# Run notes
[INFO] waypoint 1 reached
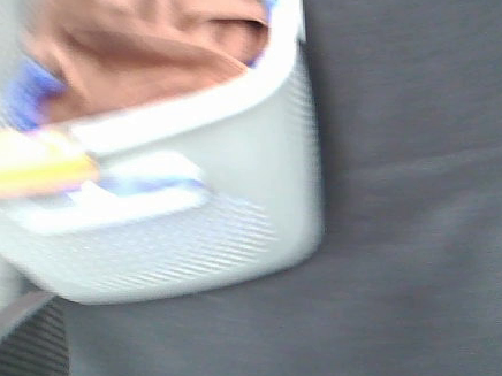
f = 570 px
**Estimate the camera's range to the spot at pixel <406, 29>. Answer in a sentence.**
From where the picture was taken, the spot at pixel <406, 29> is about 23.5 inches away.

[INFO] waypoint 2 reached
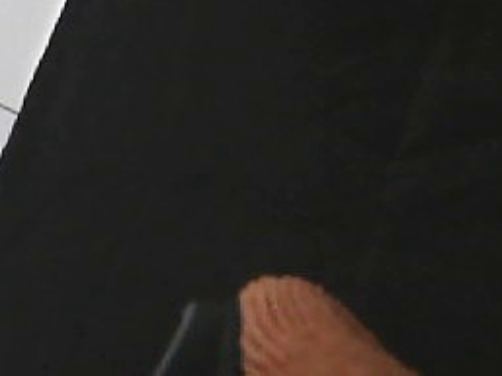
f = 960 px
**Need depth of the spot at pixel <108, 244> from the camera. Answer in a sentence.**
The z-distance from the camera to the spot at pixel <108, 244> is 36.1 inches.

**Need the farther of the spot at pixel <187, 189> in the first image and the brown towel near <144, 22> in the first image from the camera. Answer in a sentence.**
Of the spot at pixel <187, 189> in the first image and the brown towel near <144, 22> in the first image, the camera is farther from the brown towel near <144, 22> in the first image.

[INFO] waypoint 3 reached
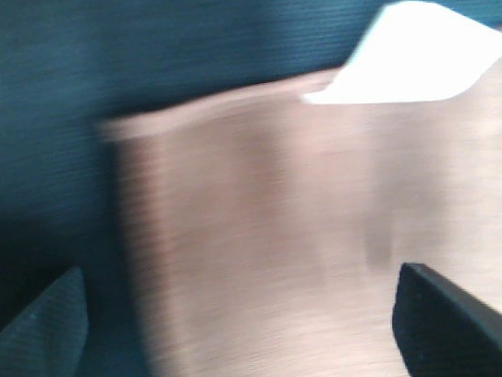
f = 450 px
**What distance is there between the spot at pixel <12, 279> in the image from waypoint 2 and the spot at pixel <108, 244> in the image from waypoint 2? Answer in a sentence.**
Between the spot at pixel <12, 279> in the image from waypoint 2 and the spot at pixel <108, 244> in the image from waypoint 2, the distance is 5.9 inches.

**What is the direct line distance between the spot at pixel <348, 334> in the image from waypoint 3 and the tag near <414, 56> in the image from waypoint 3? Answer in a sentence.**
distance from the spot at pixel <348, 334> in the image from waypoint 3 to the tag near <414, 56> in the image from waypoint 3 is roughly 3.1 inches

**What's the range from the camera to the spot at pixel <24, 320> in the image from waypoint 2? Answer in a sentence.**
The distance from the camera to the spot at pixel <24, 320> in the image from waypoint 2 is 37.9 inches.

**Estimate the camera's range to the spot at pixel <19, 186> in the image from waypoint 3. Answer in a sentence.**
The depth of the spot at pixel <19, 186> in the image from waypoint 3 is 4.2 inches.

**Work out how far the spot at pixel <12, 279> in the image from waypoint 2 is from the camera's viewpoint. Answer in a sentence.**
From where the picture was taken, the spot at pixel <12, 279> in the image from waypoint 2 is about 39.7 inches away.

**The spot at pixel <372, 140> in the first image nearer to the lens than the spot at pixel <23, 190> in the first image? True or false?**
false

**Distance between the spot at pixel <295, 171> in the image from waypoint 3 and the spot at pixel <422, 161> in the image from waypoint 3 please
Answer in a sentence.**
distance from the spot at pixel <295, 171> in the image from waypoint 3 to the spot at pixel <422, 161> in the image from waypoint 3 is roughly 1.4 inches

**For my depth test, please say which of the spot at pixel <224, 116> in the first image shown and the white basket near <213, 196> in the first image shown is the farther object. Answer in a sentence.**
Checking the spot at pixel <224, 116> in the first image shown against the white basket near <213, 196> in the first image shown, the farther from the camera turns out to be the white basket near <213, 196> in the first image shown.

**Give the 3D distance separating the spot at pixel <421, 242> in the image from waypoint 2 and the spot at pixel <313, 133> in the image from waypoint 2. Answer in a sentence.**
The spot at pixel <421, 242> in the image from waypoint 2 and the spot at pixel <313, 133> in the image from waypoint 2 sit about 6.0 inches from each other.

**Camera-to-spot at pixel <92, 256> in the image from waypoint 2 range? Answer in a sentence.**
The camera is separated from the spot at pixel <92, 256> in the image from waypoint 2 by 36.5 inches.

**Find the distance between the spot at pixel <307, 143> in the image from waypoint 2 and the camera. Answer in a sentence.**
The z-distance from the camera to the spot at pixel <307, 143> in the image from waypoint 2 is 30.7 inches.

